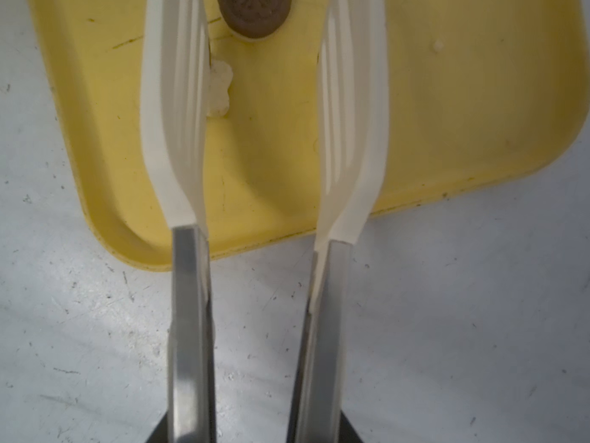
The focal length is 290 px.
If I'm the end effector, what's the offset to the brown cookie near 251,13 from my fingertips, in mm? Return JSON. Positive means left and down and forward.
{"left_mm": 2, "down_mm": -117, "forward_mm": 89}
